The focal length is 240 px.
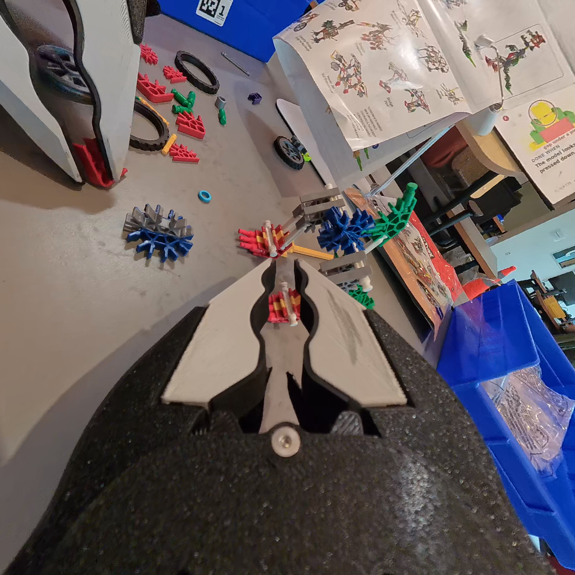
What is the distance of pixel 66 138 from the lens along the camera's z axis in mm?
112

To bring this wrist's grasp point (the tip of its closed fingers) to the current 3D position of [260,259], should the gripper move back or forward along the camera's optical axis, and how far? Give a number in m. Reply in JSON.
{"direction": "forward", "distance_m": 0.047}

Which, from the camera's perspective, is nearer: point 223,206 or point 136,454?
point 136,454

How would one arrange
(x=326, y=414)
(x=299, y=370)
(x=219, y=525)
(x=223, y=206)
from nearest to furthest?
(x=219, y=525) → (x=326, y=414) → (x=299, y=370) → (x=223, y=206)

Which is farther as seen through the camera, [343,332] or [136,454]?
[343,332]

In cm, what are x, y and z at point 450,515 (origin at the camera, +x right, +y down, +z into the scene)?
(2.8, 4.0, 4.2)

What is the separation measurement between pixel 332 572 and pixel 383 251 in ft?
1.111

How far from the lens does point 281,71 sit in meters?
0.431

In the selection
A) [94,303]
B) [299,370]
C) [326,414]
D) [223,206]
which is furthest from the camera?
[223,206]

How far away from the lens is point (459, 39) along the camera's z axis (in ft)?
0.794

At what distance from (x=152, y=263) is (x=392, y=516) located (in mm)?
150

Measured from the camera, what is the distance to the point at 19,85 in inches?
3.81

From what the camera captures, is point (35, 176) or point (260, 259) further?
point (260, 259)

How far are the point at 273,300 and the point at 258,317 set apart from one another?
0.079m

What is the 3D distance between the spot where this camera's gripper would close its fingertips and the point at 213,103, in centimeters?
22.0

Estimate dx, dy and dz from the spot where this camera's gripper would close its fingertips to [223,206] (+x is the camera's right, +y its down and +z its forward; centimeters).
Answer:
(-5.3, -5.2, 4.6)

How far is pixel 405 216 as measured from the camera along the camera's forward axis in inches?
6.34

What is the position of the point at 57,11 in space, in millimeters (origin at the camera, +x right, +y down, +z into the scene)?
(-168, -201, 176)

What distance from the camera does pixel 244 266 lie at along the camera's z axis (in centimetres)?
18.6

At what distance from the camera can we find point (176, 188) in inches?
6.94

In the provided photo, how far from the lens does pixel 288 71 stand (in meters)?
0.279

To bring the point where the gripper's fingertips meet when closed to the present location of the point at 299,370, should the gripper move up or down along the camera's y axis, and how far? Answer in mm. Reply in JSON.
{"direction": "down", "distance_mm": 75}

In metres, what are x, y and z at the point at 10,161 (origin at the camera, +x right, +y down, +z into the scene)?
(-0.137, -0.062, 0.119)

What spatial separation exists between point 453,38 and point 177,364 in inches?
14.87

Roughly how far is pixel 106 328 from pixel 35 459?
5.1 centimetres

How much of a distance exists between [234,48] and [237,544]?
49.6cm

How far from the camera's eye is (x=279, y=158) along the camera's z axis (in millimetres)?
291
